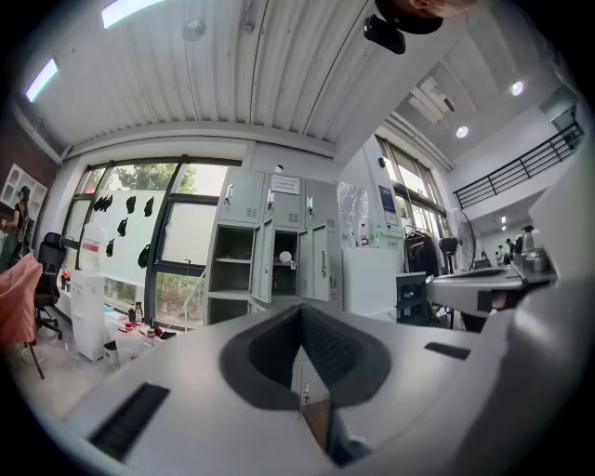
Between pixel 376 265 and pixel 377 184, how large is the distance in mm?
1674

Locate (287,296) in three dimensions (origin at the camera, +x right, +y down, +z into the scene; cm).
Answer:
(-6.6, 36.0, 82.4)

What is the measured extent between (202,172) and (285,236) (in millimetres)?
1609

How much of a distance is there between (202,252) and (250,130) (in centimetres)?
157.4

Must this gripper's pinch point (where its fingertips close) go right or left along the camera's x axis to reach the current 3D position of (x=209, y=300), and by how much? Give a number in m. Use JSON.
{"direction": "left", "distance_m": 0.525}

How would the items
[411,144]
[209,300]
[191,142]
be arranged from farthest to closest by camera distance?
[411,144]
[191,142]
[209,300]

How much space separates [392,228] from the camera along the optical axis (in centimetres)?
188.4

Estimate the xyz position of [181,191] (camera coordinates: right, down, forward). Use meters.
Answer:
(-1.504, -0.591, 1.456)

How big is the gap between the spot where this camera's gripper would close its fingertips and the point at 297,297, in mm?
793

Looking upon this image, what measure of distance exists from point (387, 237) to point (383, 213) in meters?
0.380

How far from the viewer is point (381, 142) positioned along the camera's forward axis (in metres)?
3.270

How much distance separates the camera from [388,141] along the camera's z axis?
3.468 meters

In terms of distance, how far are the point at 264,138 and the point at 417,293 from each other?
2869mm

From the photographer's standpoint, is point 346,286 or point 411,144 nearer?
point 346,286

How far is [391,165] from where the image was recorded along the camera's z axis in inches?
118.24

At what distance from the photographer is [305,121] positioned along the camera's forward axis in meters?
1.498

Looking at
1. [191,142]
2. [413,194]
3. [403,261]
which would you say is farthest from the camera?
[413,194]

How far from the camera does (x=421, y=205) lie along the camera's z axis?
3.086m

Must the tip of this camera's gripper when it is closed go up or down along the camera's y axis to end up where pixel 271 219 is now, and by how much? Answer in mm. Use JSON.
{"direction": "up", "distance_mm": 144}

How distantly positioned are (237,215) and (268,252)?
388mm

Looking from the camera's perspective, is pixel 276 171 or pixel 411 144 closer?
pixel 276 171

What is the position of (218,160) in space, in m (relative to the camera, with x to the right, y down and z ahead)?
(-1.116, -1.088, 1.671)

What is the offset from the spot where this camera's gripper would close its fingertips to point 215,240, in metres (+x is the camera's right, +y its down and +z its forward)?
(-0.520, -0.037, 0.680)

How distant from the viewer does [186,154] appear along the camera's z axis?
148.3 cm

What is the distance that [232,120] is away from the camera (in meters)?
1.392

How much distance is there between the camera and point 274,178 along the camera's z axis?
1010 millimetres

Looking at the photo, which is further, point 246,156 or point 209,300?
point 246,156
